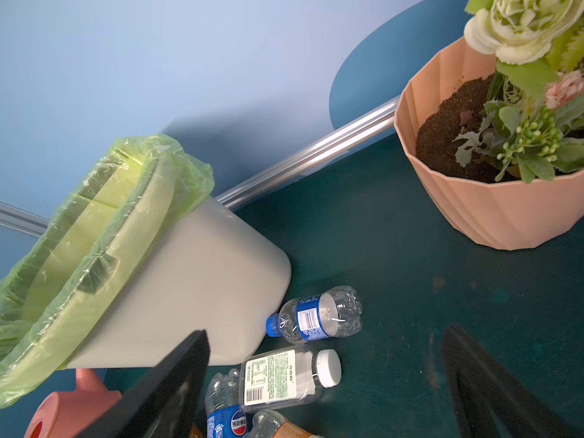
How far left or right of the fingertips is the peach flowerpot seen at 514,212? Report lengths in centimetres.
Right by 17.2 cm.

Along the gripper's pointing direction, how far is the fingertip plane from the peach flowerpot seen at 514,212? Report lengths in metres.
Approx. 0.122 m.

